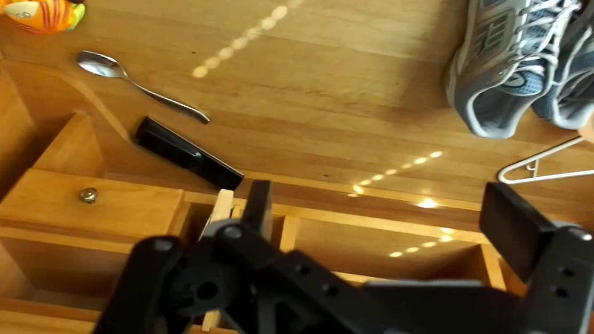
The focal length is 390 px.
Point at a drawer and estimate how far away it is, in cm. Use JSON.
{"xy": [134, 212], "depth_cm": 49.2}
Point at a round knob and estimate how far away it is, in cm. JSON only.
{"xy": [88, 195], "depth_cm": 48.6}
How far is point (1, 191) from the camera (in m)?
0.616
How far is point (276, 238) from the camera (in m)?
0.562
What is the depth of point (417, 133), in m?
0.622
